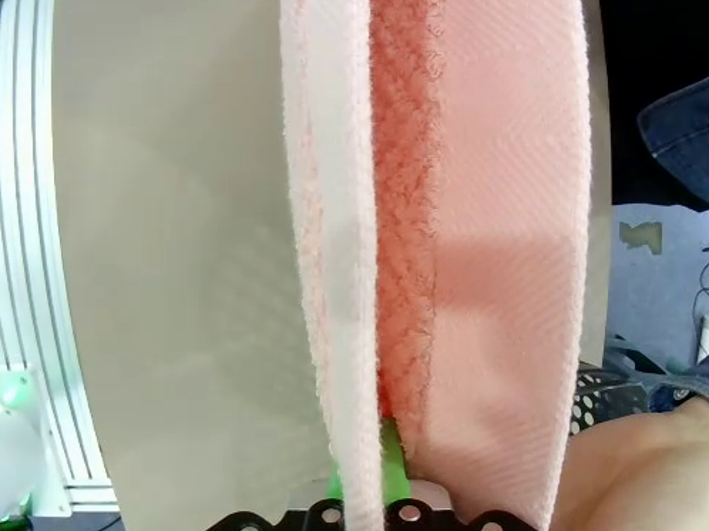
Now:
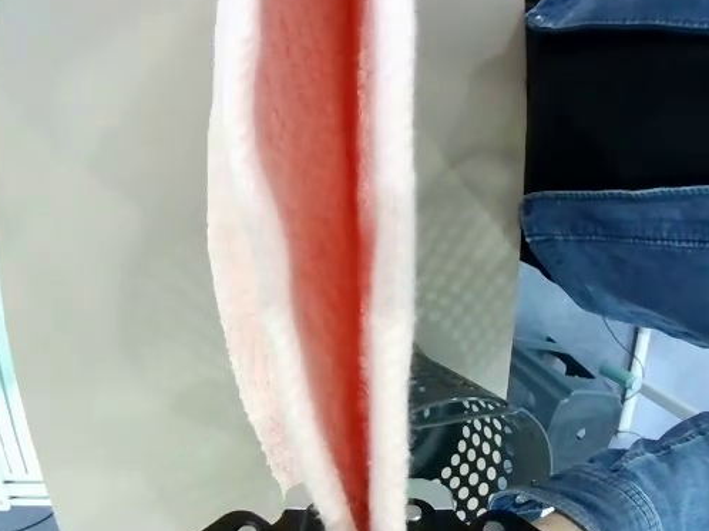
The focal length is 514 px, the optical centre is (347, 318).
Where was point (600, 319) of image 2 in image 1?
[665, 316]
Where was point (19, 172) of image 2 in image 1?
[86, 157]
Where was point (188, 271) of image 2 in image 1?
[270, 256]
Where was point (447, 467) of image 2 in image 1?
hidden
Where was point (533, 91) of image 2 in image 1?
[611, 68]
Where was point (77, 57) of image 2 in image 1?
[145, 37]
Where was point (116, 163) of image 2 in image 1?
[190, 144]
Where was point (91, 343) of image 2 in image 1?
[165, 335]
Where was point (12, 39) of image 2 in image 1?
[74, 21]
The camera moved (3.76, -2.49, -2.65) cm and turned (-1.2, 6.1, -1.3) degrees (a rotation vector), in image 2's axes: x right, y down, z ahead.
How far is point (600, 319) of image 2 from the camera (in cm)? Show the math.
Same point in image 1: (665, 316)
Lens distortion: too large to triangulate
Estimated depth ≈ 178.7 cm
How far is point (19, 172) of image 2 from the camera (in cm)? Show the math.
Same point in image 1: (86, 157)
Lens distortion: too large to triangulate
Estimated depth ≈ 43.8 cm
